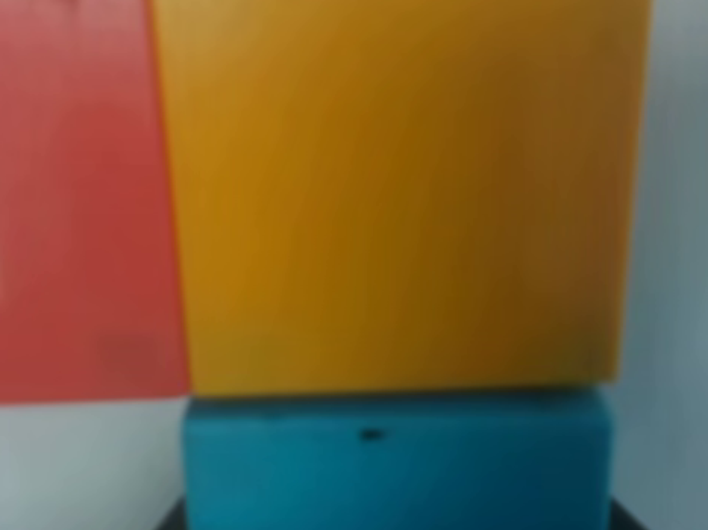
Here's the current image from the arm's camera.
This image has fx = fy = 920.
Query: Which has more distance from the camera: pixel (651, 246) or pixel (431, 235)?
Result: pixel (651, 246)
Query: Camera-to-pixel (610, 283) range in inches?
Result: around 3.4 inches
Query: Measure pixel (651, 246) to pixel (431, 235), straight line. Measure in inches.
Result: around 1.8 inches
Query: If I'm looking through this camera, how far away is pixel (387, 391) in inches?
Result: around 3.6 inches
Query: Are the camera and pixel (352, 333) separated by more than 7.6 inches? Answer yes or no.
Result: no
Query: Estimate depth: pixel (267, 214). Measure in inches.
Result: around 3.3 inches
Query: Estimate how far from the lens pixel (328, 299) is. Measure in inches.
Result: around 3.4 inches
